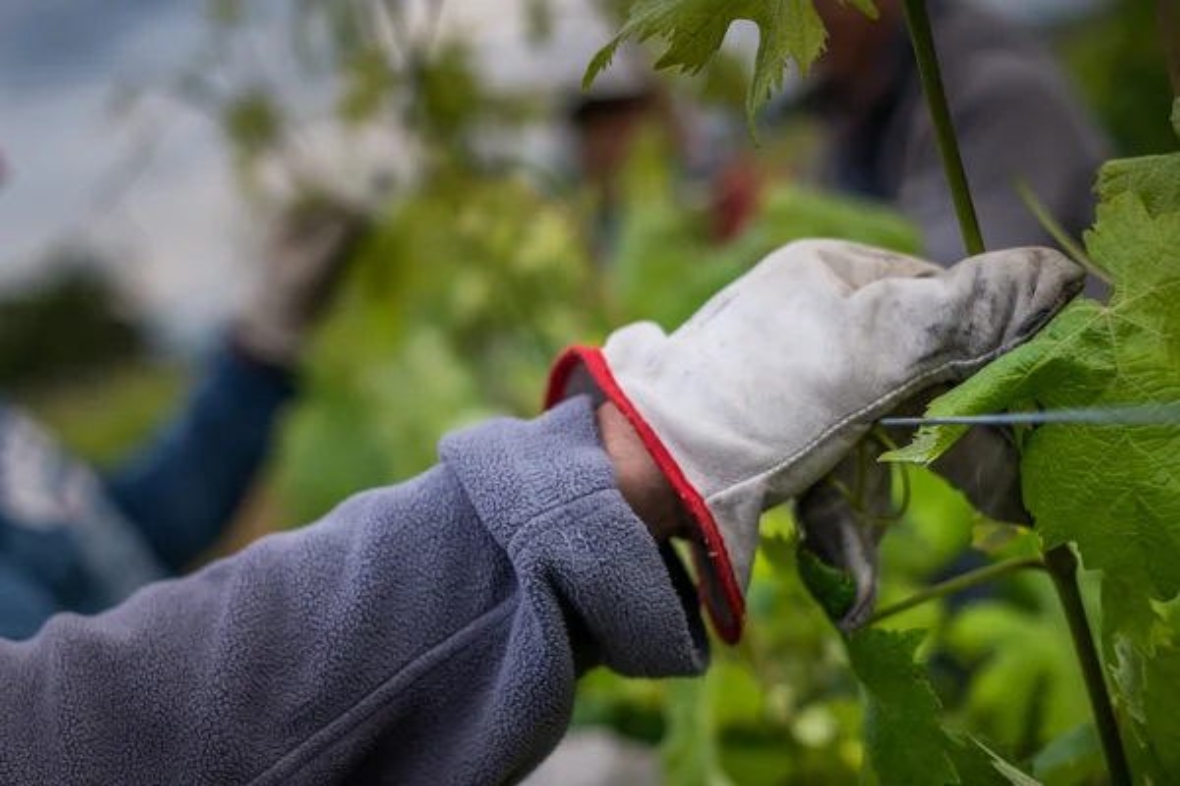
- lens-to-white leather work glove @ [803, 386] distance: 28 inches
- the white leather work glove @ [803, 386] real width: 5 inches
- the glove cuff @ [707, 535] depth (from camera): 28 inches
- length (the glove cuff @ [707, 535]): 5 inches
